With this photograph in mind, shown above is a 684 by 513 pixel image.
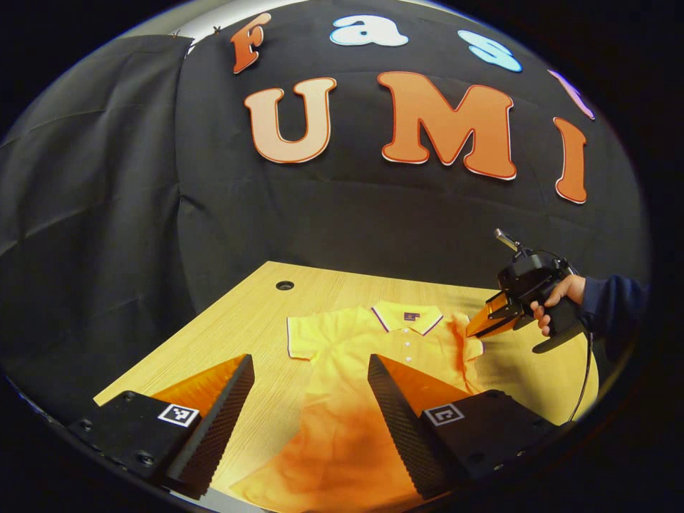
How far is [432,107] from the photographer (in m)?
0.46

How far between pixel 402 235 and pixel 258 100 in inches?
27.33

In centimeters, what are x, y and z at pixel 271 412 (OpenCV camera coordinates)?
(-10.1, 28.4, 26.9)

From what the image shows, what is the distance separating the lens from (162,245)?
60.9cm

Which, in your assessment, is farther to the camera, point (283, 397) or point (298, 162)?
point (298, 162)

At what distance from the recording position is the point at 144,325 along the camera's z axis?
535 millimetres

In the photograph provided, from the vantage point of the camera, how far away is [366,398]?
30.8cm

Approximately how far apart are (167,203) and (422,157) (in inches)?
33.00

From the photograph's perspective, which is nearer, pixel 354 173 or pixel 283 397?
pixel 283 397

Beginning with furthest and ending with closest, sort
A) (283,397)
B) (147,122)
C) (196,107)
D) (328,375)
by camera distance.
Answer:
(196,107) → (147,122) → (328,375) → (283,397)

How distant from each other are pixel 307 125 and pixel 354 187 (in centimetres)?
26.3

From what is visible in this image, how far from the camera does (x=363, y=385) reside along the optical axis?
337 mm

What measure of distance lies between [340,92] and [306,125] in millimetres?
161

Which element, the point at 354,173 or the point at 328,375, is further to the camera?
the point at 354,173

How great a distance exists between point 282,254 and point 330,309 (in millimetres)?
353

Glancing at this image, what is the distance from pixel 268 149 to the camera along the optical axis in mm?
639

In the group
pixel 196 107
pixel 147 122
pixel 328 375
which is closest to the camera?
pixel 328 375

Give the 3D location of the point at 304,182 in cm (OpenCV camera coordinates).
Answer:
(-11.0, -26.1, 66.7)

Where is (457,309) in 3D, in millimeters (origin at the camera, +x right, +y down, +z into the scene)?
(331, 164, 569)

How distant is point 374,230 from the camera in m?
0.68

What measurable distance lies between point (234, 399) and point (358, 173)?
2.114ft

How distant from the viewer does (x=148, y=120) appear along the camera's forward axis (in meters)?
0.44

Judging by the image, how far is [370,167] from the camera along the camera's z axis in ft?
1.97
